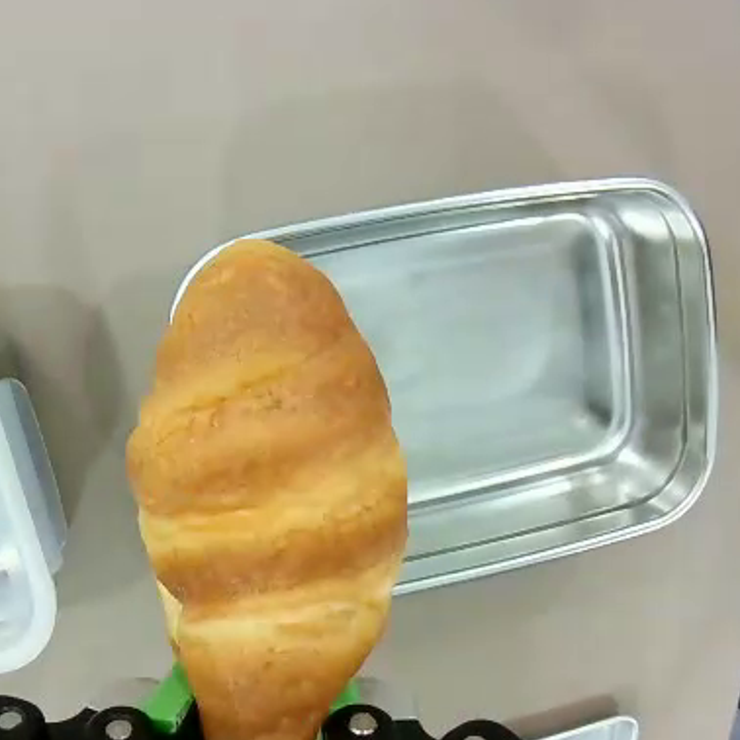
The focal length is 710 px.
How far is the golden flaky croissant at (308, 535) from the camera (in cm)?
11.4
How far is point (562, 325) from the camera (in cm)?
26.5
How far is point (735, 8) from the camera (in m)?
0.224
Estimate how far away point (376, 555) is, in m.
0.110
